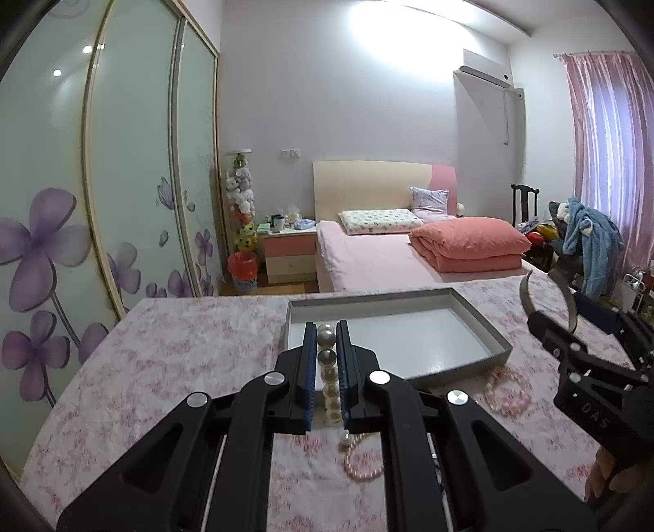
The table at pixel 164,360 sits 32.6 centimeters from the camera.
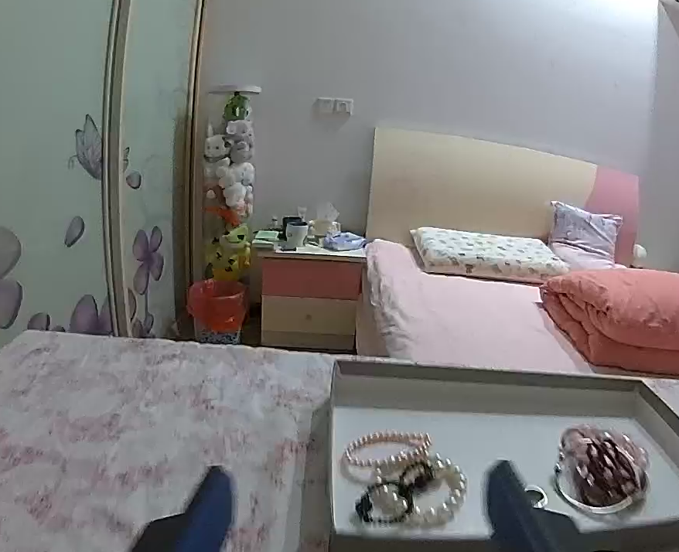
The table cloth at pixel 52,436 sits 32.1 centimeters from the camera.
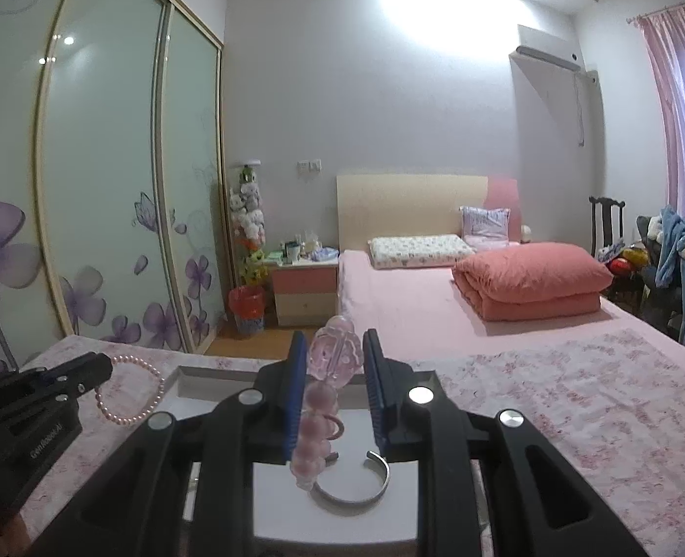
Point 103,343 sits 44.0 centimeters from the camera.
